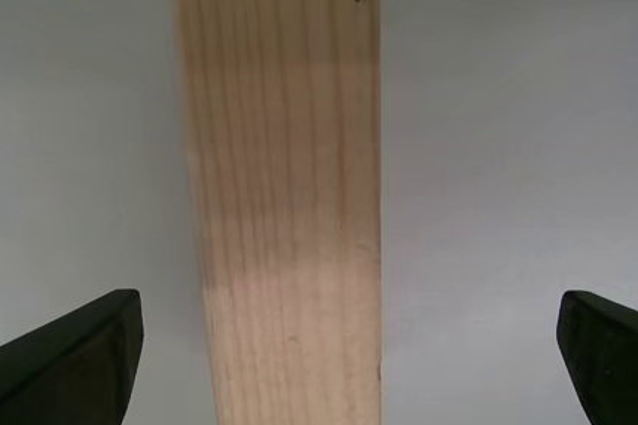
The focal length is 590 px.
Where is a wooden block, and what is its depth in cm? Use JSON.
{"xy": [277, 24], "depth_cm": 10.0}
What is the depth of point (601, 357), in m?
0.09
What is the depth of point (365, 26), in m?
0.10
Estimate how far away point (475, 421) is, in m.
0.20
